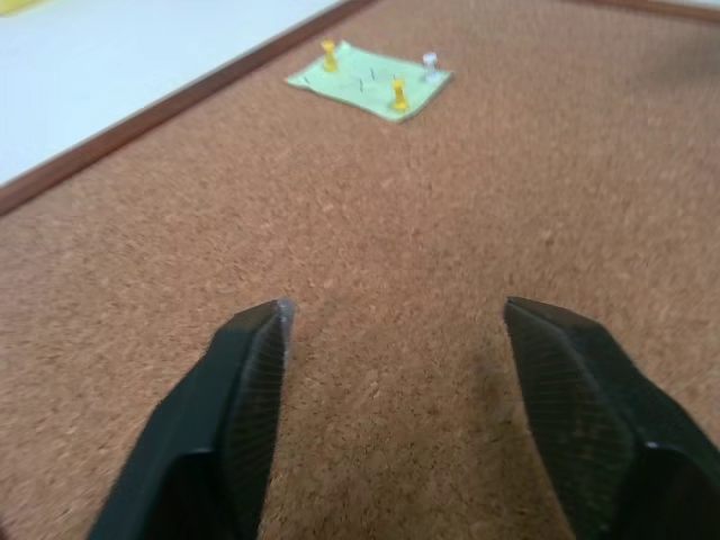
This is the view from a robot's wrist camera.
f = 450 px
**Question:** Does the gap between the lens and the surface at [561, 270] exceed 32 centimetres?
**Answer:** Nope.

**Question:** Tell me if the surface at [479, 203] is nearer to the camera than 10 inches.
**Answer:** Yep.

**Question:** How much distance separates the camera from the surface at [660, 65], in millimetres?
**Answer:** 209 millimetres.

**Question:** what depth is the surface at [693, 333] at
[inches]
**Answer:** Estimated at 4.7 inches.

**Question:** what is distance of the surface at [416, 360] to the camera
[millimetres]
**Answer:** Close to 121 millimetres.

